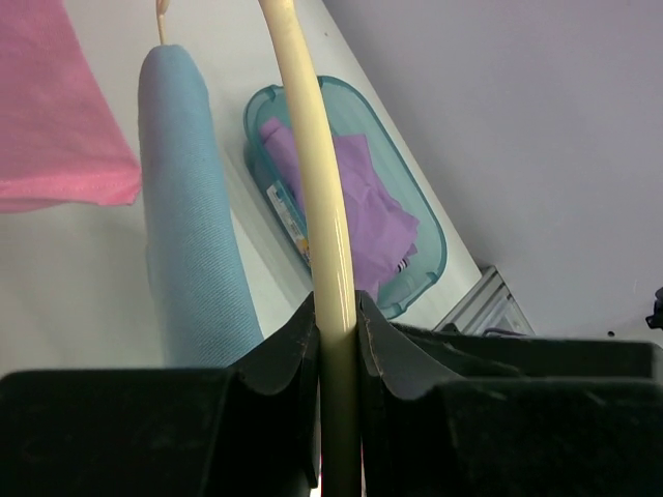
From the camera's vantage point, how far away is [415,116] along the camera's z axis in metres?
0.84

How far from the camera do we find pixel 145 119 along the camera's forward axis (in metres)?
0.23

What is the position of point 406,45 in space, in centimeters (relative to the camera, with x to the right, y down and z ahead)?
(13.7, -40.2, 79.2)

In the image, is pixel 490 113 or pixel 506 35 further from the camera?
pixel 490 113

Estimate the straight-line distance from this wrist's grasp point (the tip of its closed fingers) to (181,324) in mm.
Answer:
73

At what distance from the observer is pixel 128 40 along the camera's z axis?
548 mm

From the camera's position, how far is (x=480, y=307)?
0.81m

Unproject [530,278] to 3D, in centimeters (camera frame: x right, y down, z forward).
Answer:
(40.0, 5.9, 83.1)

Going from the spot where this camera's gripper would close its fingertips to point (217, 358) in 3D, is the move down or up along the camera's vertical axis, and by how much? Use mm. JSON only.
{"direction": "down", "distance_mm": 26}

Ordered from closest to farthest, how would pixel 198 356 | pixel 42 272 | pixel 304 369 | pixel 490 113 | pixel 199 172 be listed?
1. pixel 304 369
2. pixel 198 356
3. pixel 199 172
4. pixel 42 272
5. pixel 490 113

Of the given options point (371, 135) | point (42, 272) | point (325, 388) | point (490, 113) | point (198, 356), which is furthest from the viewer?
point (490, 113)

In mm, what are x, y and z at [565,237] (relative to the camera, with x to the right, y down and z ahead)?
(427, -22, 752)

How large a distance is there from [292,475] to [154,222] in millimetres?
162

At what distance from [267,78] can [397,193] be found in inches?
11.40

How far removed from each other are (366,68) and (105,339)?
0.72 meters

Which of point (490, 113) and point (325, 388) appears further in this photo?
point (490, 113)

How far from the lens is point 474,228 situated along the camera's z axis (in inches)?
34.05

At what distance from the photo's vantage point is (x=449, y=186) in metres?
0.86

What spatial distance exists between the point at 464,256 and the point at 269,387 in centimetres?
82.1

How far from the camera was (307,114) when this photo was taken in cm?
11.4

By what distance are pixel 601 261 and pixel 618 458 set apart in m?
0.84

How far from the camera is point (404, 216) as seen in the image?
66.4 centimetres

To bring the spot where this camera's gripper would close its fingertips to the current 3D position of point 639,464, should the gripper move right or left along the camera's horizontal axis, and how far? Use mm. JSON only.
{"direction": "right", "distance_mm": 21}

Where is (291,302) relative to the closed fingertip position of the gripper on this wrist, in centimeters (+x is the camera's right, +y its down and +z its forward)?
(-6.4, 5.6, 41.7)

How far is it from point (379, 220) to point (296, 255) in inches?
5.59

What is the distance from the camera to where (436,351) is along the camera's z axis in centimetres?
17.7

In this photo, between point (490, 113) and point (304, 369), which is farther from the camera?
point (490, 113)
